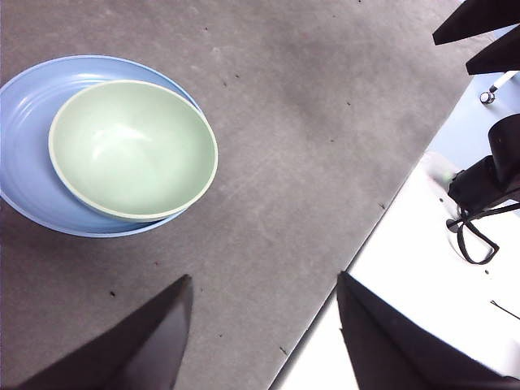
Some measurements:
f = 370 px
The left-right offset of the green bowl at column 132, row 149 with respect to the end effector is 13.4 cm left.
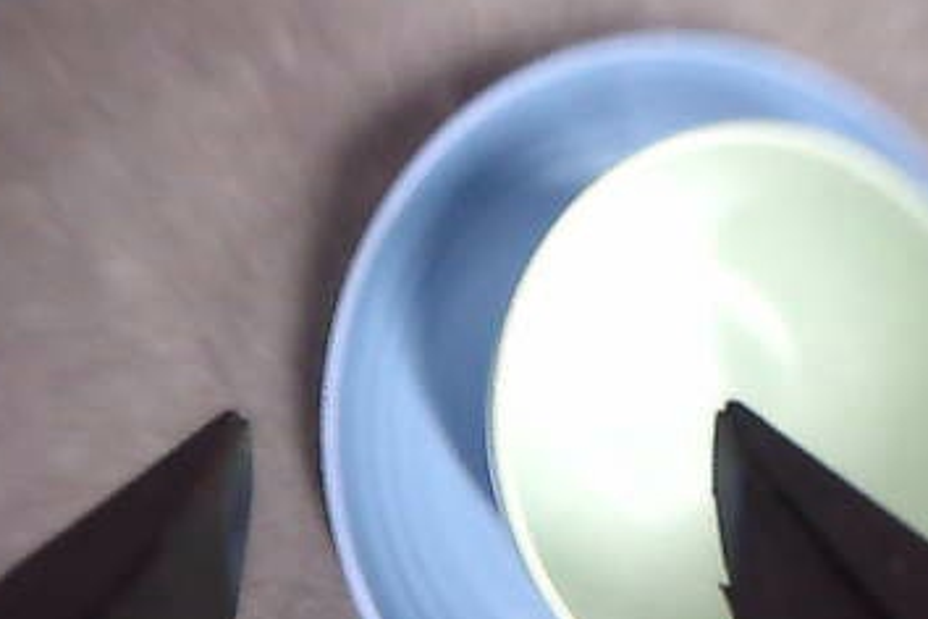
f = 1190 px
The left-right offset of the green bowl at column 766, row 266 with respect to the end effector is 7.7 cm right.
